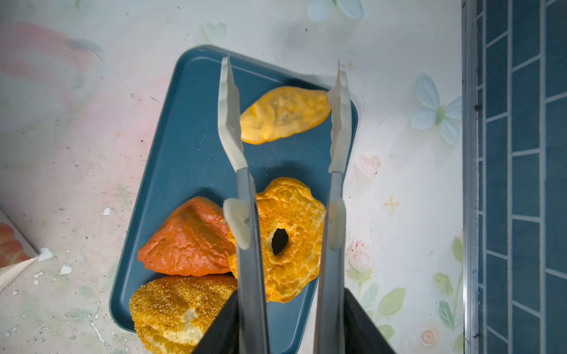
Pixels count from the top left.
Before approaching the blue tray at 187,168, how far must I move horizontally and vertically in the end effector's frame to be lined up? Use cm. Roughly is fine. Shift 14 cm left and 2 cm down.
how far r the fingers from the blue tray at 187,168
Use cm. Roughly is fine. I'd put it at 25 cm.
